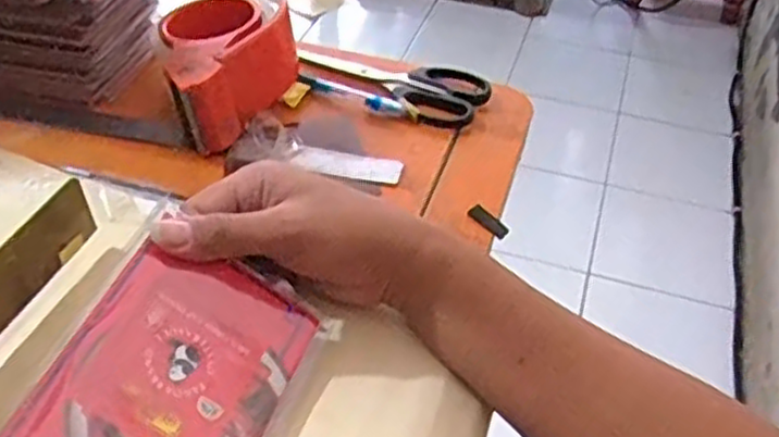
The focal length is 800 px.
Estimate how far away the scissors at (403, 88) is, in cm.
65.2
